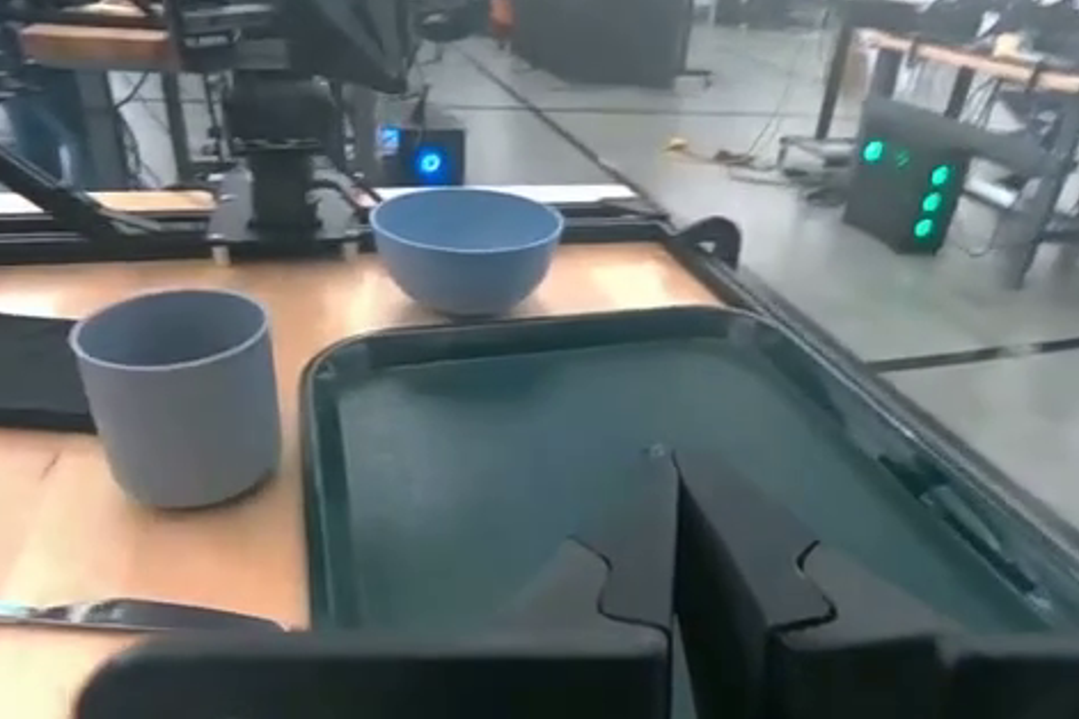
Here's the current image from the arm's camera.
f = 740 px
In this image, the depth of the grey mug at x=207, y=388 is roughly 34.0 cm.
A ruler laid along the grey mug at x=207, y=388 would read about 11.4 cm.
